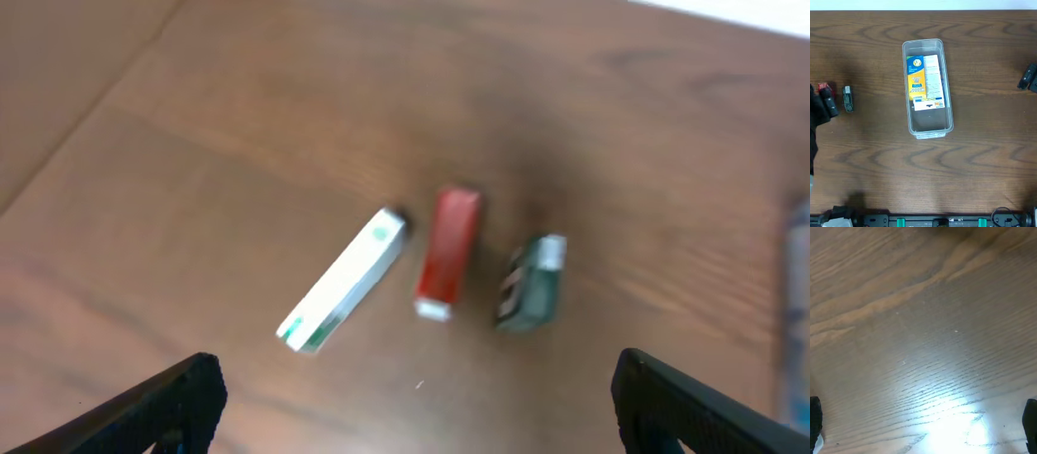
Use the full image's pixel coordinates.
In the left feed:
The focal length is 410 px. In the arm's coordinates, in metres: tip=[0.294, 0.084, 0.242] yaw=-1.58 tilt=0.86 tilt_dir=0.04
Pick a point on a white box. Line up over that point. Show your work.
White box: pixel (341, 279)
Spot straight below the gripper: (423, 392)
Error right in the picture ≈ -0.060 m
Error up in the picture ≈ 0.078 m
Picture right, in the arm's axes = (cos(yaw), sin(yaw)) = (cos(-1.58), sin(-1.58)) = (-0.009, -1.000)
Picture up, in the arm's axes = (-sin(yaw), cos(yaw)) = (1.000, -0.009)
Move = error right × picture right + error up × picture up = -0.060 × (-0.009, -1.000) + 0.078 × (1.000, -0.009) = (0.079, 0.059) m
New position = tip + move = (0.294, 0.084) + (0.079, 0.059) = (0.373, 0.143) m
Distance to move = √(0.079² + 0.059²) = 0.099 m
Already lined up (within 0.02 m)? 0.099 ≥ 0.02, so no
